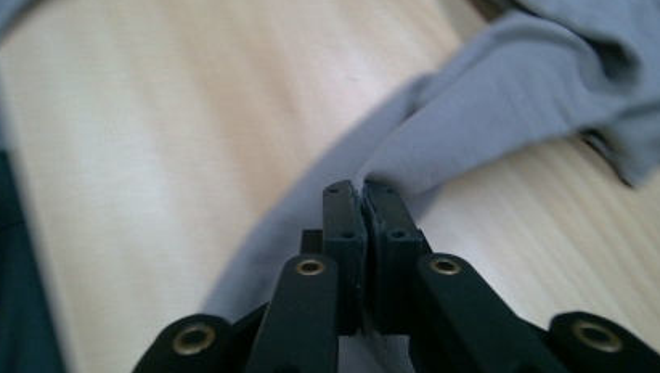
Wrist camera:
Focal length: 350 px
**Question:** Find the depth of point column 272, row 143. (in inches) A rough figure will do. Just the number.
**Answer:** 7

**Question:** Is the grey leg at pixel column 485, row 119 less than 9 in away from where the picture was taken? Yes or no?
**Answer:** Yes.

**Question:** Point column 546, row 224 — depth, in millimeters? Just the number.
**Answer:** 178

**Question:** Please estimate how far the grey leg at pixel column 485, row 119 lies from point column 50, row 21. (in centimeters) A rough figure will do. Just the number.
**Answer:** 23

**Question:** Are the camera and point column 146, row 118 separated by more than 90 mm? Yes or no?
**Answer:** Yes.

